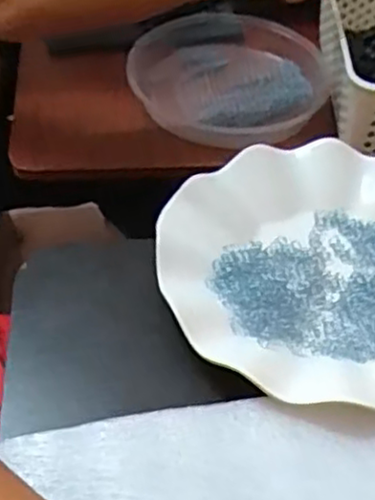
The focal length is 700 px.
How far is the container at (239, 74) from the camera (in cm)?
83.4
